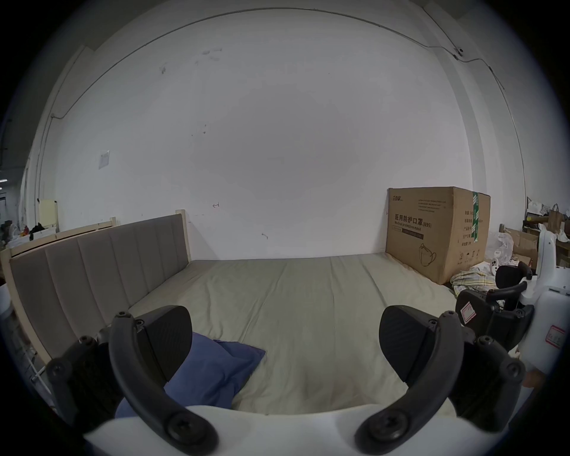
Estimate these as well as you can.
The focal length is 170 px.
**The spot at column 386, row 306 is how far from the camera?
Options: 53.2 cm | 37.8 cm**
53.2 cm

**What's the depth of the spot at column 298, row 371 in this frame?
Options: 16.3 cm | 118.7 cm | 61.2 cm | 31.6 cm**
31.6 cm

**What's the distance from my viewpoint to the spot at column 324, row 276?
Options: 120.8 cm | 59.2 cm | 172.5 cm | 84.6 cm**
84.6 cm

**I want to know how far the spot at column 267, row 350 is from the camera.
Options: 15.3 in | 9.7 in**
15.3 in

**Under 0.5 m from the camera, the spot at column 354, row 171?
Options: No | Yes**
No

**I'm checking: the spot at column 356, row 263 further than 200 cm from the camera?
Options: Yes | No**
No

